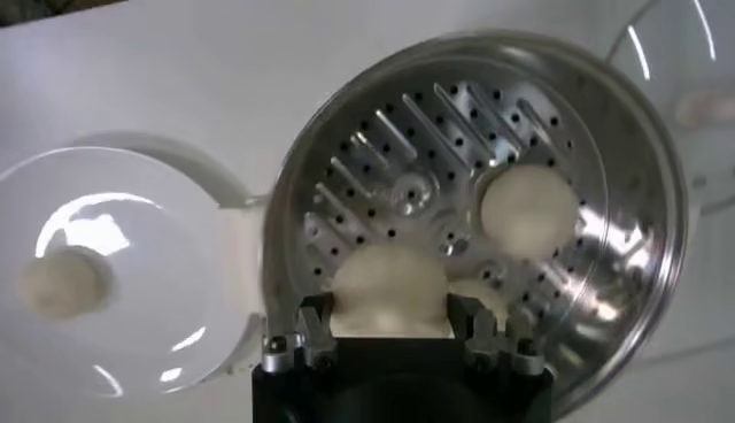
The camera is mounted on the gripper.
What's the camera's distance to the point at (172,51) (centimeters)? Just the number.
40.1
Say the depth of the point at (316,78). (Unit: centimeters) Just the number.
42.3
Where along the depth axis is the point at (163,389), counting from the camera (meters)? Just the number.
0.492
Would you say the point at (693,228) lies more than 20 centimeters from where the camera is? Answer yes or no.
Yes.
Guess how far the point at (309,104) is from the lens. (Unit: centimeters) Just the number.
42.9
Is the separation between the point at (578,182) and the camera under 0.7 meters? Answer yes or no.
Yes.
